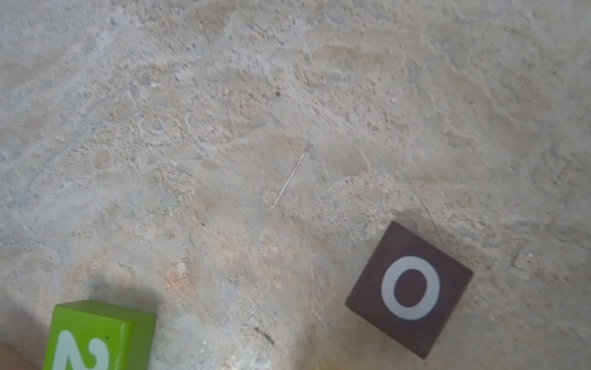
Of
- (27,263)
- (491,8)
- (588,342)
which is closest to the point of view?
(588,342)

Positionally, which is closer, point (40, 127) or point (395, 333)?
point (395, 333)

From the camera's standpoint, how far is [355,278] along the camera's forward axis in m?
0.120

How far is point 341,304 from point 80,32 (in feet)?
0.492

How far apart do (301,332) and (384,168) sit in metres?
0.065

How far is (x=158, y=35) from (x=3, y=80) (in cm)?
7.0

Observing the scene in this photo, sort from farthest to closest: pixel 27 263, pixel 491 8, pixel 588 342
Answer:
pixel 27 263
pixel 491 8
pixel 588 342

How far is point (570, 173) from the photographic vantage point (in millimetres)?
110

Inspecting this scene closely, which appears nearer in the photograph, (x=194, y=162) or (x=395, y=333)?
(x=395, y=333)

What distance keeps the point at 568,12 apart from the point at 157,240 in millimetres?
177

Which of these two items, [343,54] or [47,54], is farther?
[47,54]

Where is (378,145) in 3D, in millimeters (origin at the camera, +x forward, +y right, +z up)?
(128, 33, 13)

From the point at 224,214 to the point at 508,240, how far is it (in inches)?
4.24

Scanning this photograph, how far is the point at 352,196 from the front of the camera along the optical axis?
12.7 centimetres

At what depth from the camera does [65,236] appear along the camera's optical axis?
0.150m

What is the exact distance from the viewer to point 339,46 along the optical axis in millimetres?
137

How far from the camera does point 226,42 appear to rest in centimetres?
14.6

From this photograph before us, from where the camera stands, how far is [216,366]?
5.02 inches

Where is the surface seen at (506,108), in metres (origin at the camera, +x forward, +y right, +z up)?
(0.119, 0.079, 0.027)

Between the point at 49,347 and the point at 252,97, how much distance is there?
110 mm

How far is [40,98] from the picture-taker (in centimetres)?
15.8

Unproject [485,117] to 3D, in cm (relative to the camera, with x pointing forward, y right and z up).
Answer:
(12.0, 7.2, 2.3)

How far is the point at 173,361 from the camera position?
13.0 centimetres
